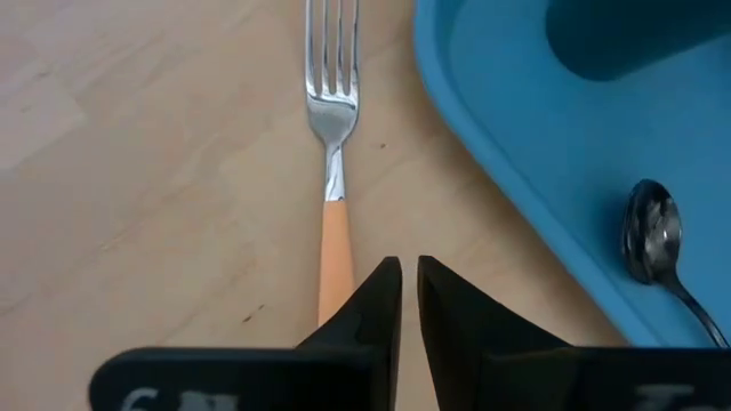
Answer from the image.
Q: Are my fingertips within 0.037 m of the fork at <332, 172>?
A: No.
